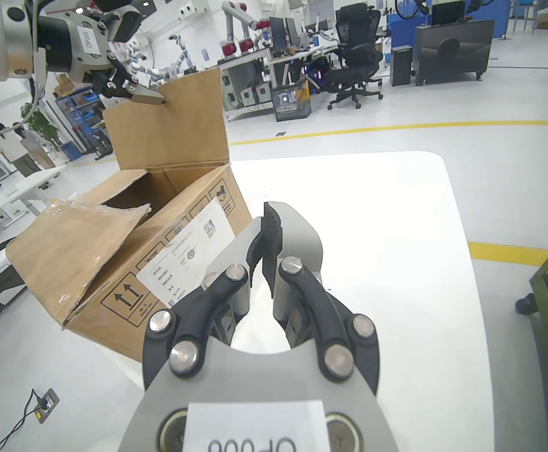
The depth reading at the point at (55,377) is 0.89 metres.
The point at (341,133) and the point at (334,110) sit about 0.81 metres from each other.
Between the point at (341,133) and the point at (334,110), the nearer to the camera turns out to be the point at (341,133).
